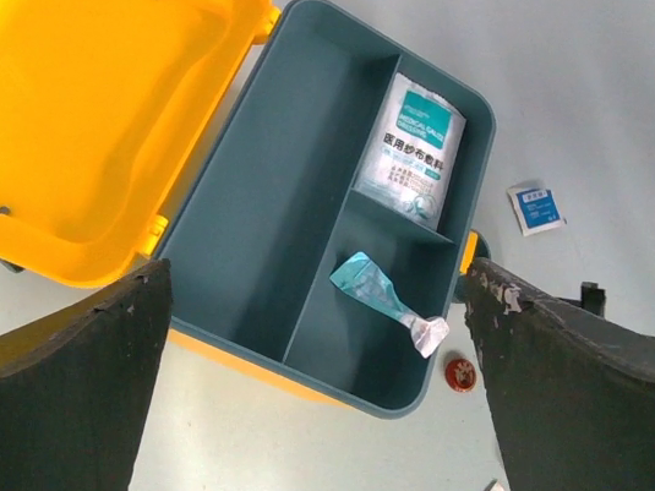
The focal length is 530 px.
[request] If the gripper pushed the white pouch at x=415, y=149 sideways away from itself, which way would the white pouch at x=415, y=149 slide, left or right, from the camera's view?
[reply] right
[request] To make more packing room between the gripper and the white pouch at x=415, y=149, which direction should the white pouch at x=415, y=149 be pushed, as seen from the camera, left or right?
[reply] right
